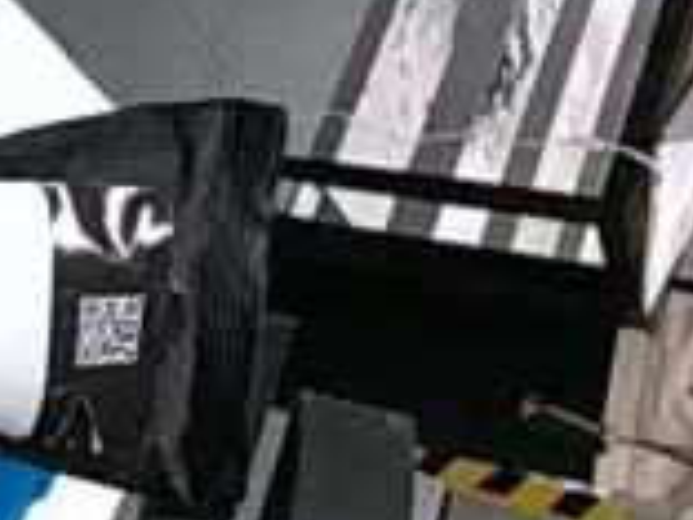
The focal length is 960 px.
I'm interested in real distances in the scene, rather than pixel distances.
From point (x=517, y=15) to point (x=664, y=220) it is 229.5 centimeters.
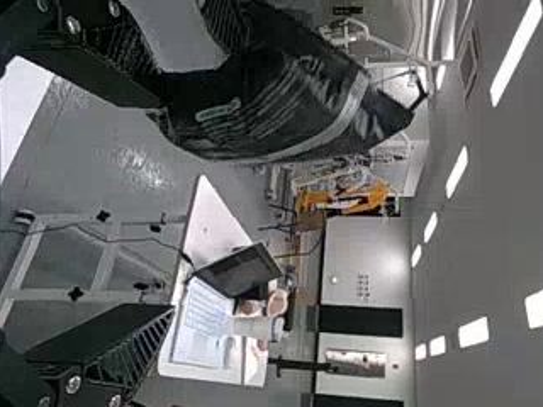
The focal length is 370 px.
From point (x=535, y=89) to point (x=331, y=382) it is 848.5 centimeters.
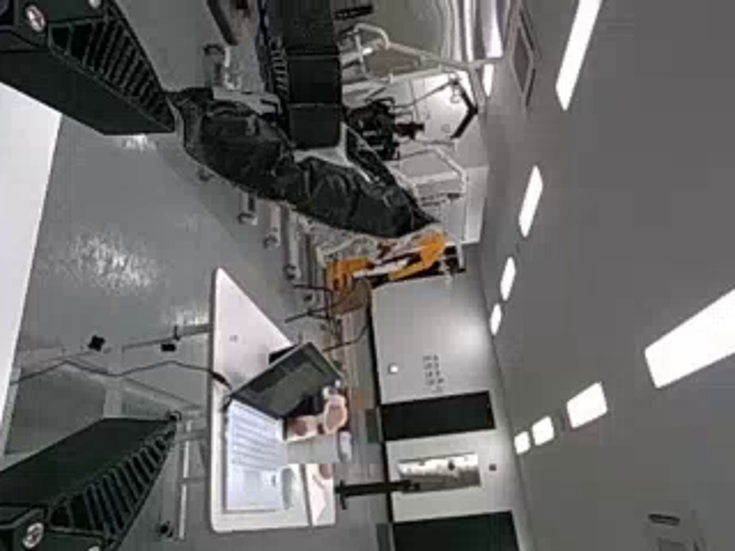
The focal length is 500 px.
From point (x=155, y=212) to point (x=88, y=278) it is 67.2 centimeters.
